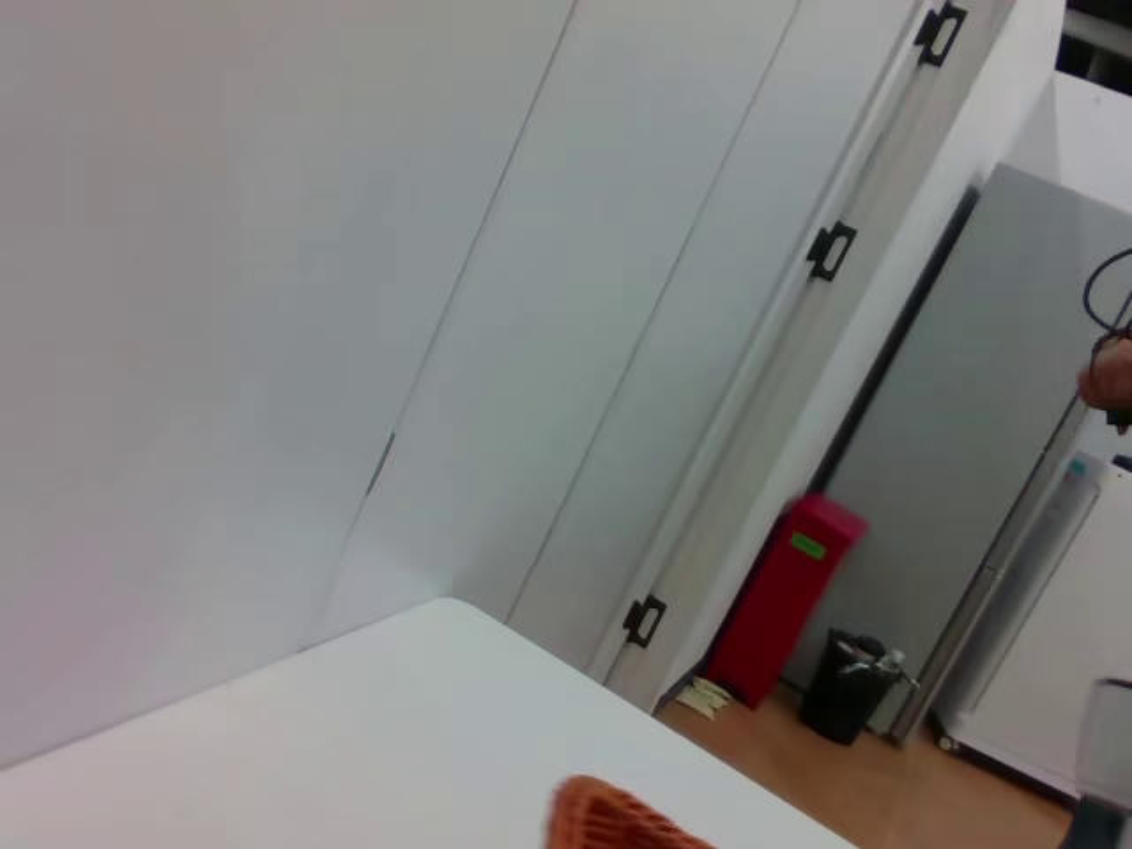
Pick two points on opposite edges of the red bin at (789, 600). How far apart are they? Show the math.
Physical size ≈ 63.7 cm
Opposite edges: (725, 688), (834, 502)
Size in pixels = √((834 − 725)² + (688 − 502)²) = 216 px
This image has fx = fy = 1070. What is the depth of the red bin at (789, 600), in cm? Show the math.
Depth = focal length × physical size ÷ size in pixels = 1070 × 63.7 ÷ 216 = 315.6 cm
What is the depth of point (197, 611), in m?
0.565
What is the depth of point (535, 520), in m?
0.990
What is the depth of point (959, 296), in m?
3.131
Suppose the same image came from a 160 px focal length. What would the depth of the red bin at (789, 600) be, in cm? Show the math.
Depth = focal length × physical size ÷ size in pixels = 160 × 63.7 ÷ 216 = 47.2 cm
